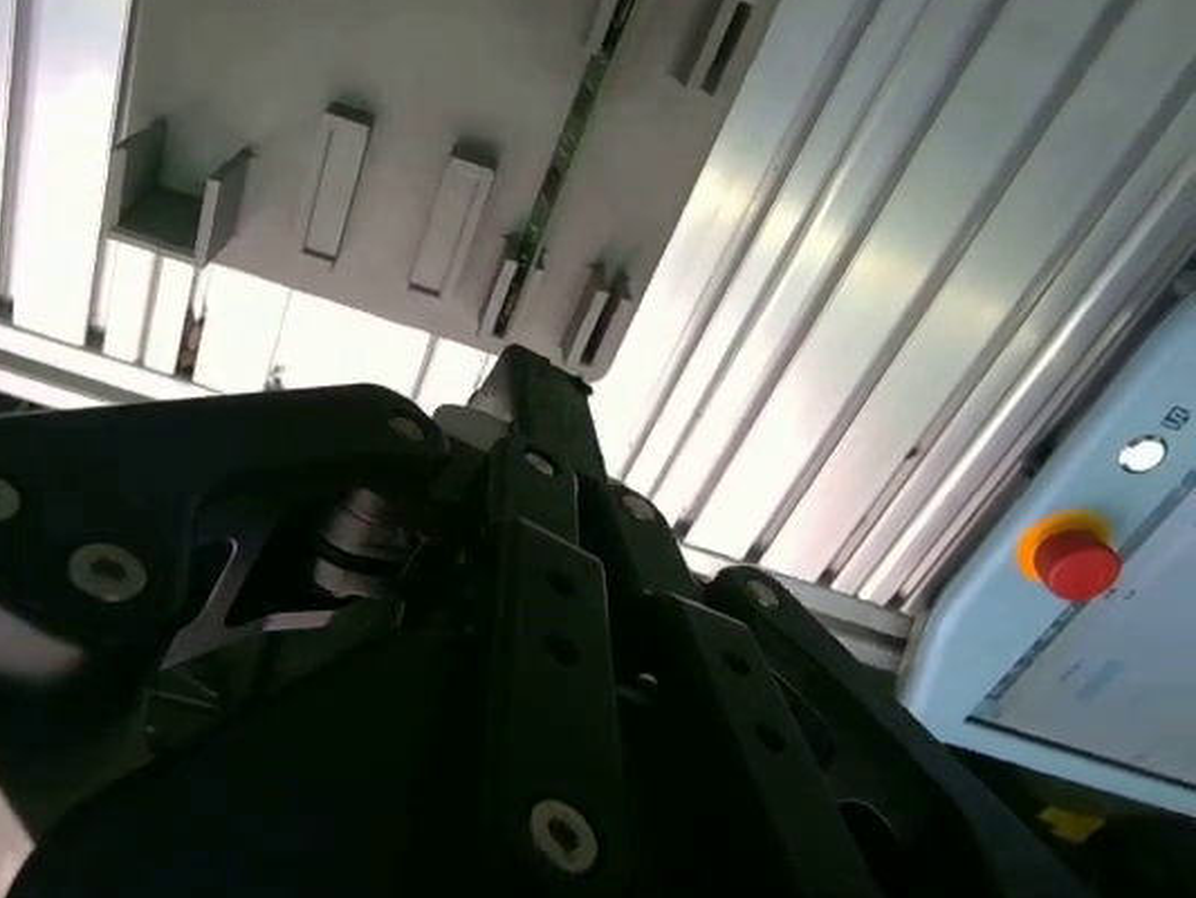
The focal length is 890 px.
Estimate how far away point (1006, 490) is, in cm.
39.4
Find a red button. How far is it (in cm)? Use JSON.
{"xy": [1078, 566], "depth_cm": 35.6}
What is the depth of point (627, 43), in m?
0.298
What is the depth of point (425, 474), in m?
0.115
